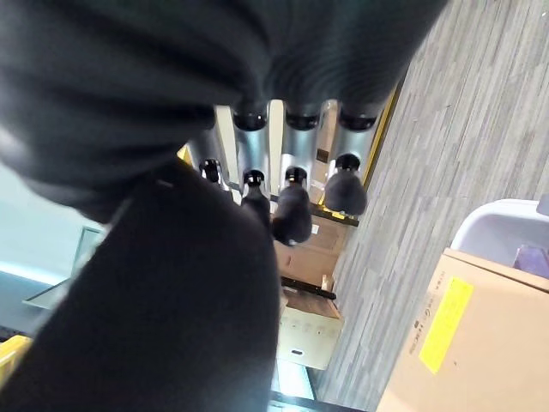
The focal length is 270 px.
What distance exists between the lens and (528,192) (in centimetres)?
85.6

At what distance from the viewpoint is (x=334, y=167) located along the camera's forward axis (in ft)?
0.396

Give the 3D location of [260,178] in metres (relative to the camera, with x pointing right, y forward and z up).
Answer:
(0.000, 0.127, 0.020)

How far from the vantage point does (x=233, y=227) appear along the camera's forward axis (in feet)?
0.252

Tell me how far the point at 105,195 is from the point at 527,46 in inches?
60.15

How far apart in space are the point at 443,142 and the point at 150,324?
1627mm

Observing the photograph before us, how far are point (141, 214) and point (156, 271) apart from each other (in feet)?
0.049

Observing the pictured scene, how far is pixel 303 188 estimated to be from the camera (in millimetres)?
127

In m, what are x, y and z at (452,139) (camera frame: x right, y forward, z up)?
(0.901, 1.276, 0.382)

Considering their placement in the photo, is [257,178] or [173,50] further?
[257,178]

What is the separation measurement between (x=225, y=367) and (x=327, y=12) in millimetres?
86

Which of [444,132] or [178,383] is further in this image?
[444,132]

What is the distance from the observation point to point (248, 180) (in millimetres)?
125

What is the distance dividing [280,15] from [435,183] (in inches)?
59.56

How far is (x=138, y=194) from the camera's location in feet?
0.221

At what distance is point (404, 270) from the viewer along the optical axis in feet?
4.464

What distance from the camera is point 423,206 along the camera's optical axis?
1.358m

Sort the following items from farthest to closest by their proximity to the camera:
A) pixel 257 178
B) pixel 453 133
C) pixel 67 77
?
pixel 453 133, pixel 257 178, pixel 67 77

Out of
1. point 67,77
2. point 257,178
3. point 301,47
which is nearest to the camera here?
point 67,77

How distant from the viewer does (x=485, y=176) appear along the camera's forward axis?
1.040 meters

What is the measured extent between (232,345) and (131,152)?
5.0cm

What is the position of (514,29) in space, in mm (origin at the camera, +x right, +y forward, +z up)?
(1024, 1063, 774)

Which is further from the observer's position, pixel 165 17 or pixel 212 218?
pixel 212 218
